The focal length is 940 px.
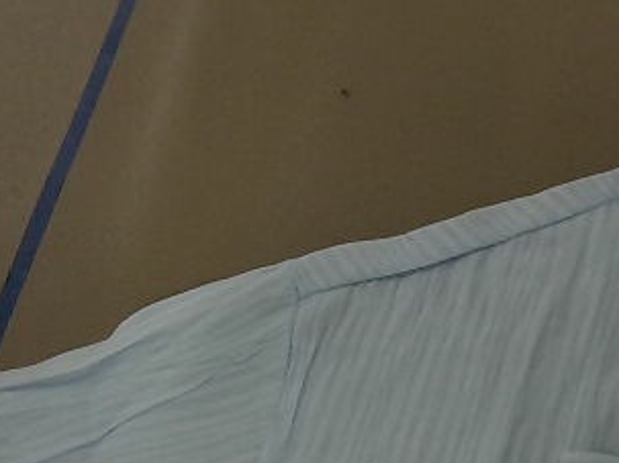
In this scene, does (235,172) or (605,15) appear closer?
(605,15)

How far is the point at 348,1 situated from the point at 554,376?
0.605 feet

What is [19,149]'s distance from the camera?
426 millimetres

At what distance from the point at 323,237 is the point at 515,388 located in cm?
9.4

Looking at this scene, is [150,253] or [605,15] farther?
[150,253]

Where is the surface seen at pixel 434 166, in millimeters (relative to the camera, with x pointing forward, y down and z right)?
(346, -24, 46)

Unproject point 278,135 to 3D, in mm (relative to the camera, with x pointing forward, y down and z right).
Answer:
(379, -37, -12)

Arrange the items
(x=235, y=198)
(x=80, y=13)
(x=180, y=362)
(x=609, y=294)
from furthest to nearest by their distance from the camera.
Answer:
(x=80, y=13) > (x=235, y=198) > (x=180, y=362) > (x=609, y=294)

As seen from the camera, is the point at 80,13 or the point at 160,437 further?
the point at 80,13

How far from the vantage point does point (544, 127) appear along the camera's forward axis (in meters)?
0.337

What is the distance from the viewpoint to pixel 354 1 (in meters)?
0.395

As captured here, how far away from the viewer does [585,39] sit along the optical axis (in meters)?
0.347

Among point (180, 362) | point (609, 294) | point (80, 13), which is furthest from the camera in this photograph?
point (80, 13)

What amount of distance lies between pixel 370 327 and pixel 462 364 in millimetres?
36

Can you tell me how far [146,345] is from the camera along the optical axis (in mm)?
355

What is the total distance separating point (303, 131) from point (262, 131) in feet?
0.059

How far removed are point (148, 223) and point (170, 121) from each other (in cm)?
4.7

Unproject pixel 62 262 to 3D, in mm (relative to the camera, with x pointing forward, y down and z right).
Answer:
(390, 13, -98)

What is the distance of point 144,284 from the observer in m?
0.370

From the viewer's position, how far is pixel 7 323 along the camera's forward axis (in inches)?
15.19

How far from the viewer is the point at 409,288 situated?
0.327 meters

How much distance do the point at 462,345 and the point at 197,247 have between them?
11.5cm

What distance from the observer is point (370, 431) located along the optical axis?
1.012 feet
